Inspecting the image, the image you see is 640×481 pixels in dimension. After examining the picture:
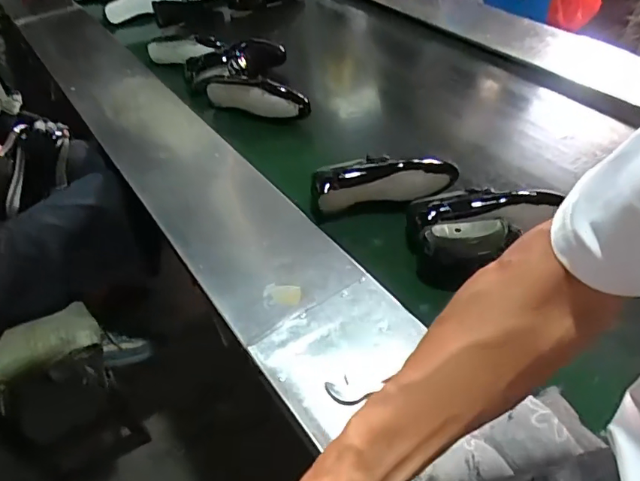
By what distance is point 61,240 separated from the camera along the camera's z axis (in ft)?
3.35

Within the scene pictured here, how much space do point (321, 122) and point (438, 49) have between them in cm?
36.3

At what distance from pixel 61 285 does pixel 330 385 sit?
713mm

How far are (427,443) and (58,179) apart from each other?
1010 millimetres

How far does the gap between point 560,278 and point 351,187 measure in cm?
57.3

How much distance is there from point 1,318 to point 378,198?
0.80m

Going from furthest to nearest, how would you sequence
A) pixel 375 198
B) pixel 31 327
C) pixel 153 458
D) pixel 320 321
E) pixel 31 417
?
pixel 153 458 → pixel 31 417 → pixel 31 327 → pixel 375 198 → pixel 320 321

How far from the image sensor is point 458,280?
30.37 inches

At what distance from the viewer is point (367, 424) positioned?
0.32 metres

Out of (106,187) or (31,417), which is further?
(31,417)

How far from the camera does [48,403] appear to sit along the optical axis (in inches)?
46.19

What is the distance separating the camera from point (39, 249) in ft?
3.30

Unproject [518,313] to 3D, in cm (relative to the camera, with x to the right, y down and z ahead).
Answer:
(13.5, 4.9, 33.9)

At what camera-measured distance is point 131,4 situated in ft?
5.64

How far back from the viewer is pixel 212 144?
3.566 ft

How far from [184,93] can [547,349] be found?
123.8cm

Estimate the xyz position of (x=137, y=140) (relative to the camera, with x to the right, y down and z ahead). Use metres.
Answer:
(-0.438, -0.238, 1.193)

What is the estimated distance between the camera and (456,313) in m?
0.36

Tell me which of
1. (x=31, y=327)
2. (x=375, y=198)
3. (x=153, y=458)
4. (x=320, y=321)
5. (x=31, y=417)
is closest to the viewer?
(x=320, y=321)

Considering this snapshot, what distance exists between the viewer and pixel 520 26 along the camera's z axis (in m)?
1.45

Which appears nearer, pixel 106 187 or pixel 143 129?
pixel 106 187

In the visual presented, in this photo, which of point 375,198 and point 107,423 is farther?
point 107,423

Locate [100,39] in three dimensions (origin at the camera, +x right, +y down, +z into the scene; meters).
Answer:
(-0.651, -0.596, 1.476)
